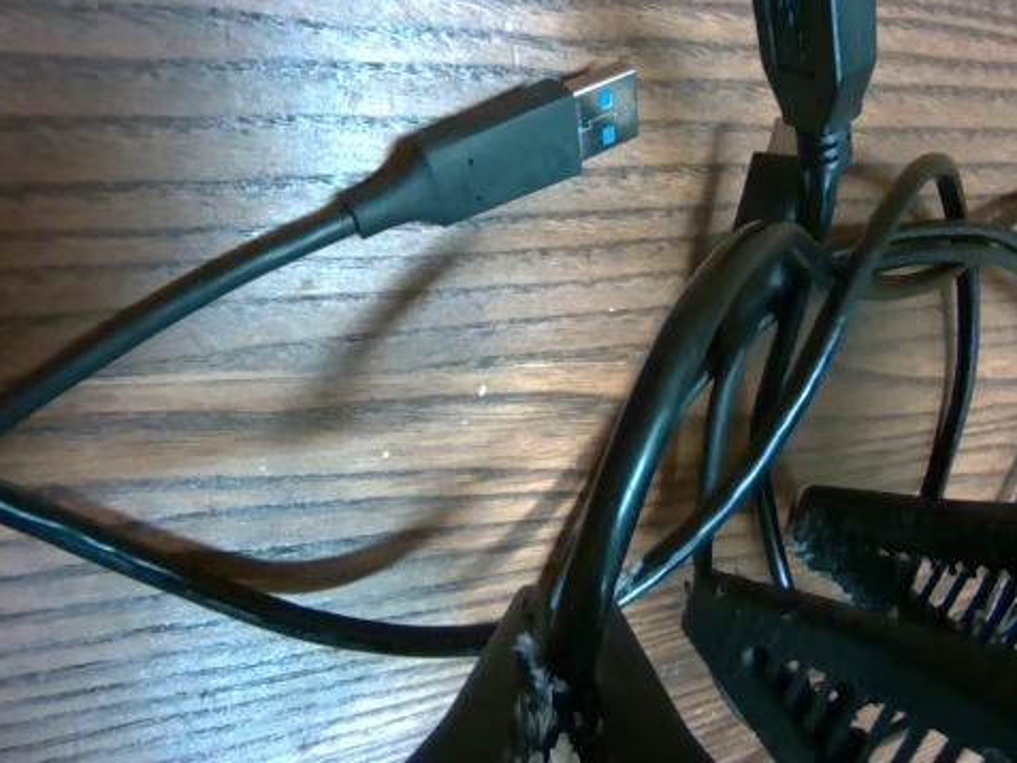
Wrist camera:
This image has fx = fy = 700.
A grasp on the USB plug near (512, 145) requires a jaw opening of about 14mm.
The estimated depth of the USB plug near (512, 145) from the camera is 102mm.
